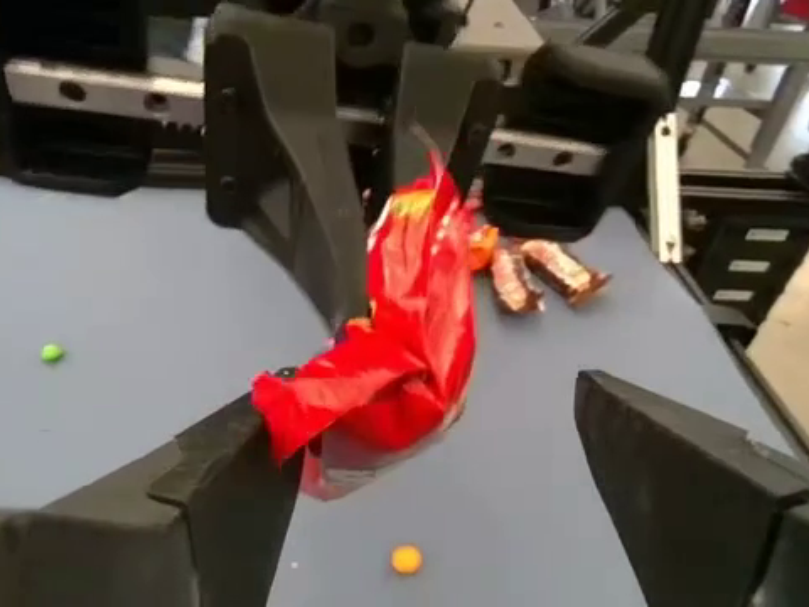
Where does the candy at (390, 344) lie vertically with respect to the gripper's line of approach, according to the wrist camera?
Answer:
0.019 m up
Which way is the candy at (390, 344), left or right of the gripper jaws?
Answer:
left
